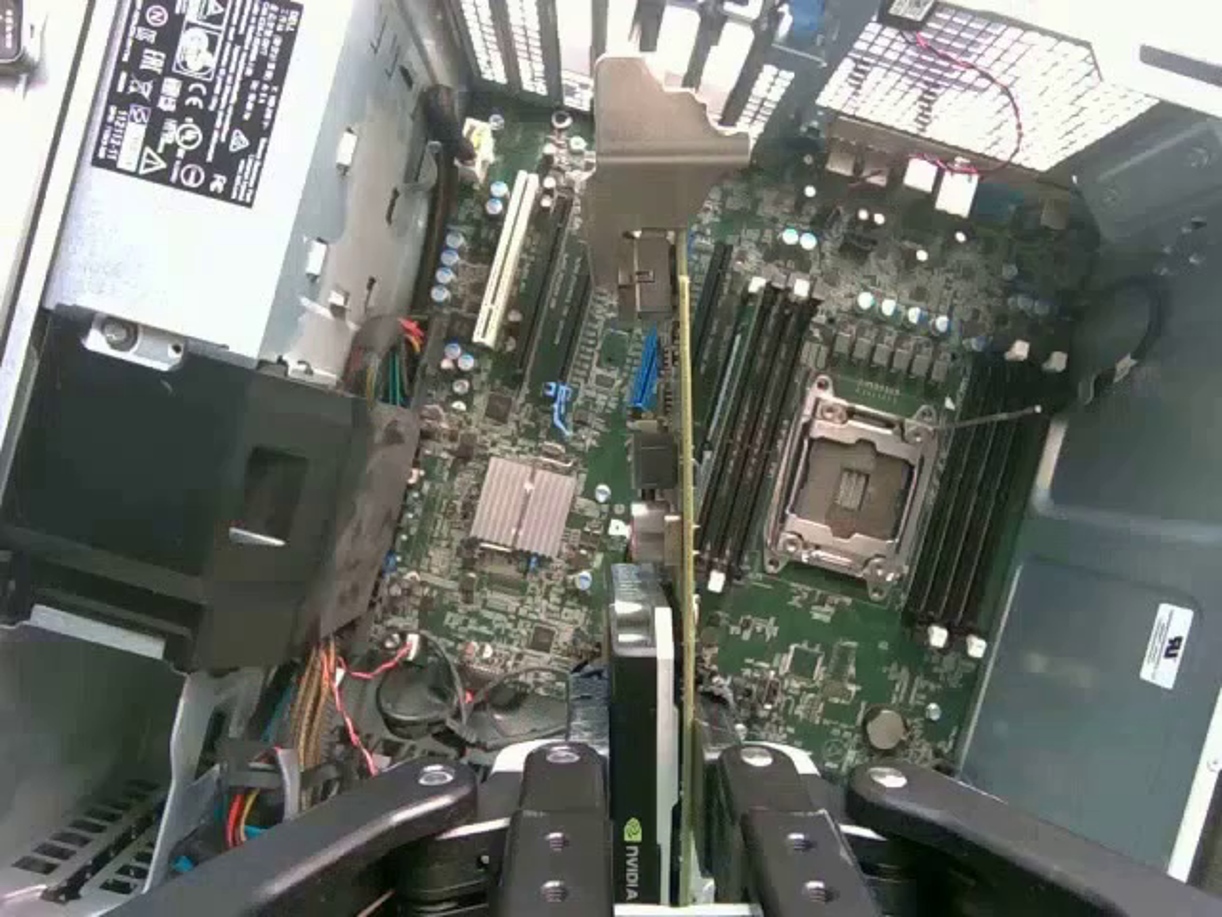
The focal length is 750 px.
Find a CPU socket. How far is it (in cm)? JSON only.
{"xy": [860, 463], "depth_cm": 38.6}
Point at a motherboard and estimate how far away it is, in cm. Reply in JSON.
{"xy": [871, 319], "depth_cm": 38.0}
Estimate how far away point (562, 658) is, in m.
0.38
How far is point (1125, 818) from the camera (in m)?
0.28
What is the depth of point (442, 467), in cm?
37.8
